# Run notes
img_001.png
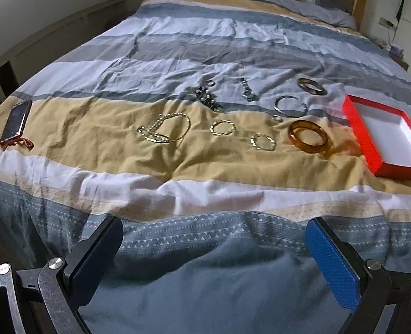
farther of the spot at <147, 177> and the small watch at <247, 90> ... The small watch at <247, 90>
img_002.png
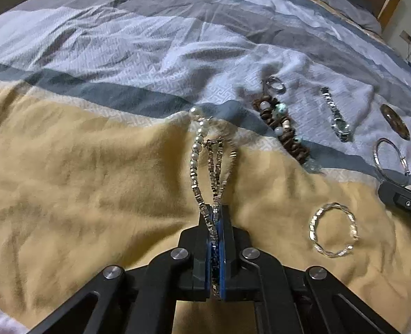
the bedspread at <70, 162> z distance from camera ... 12.3 centimetres
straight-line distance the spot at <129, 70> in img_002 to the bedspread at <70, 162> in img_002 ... 10.1 centimetres
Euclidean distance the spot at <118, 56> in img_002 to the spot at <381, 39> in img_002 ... 162.2 centimetres
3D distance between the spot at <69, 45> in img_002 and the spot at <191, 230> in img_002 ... 23.3 centimetres
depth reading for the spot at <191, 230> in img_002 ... 10.2 centimetres
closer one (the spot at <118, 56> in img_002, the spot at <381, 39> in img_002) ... The spot at <118, 56> in img_002
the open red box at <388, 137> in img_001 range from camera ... 35.9 centimetres
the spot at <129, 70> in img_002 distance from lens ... 17.5 centimetres
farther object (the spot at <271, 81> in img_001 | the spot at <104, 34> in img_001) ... The spot at <104, 34> in img_001
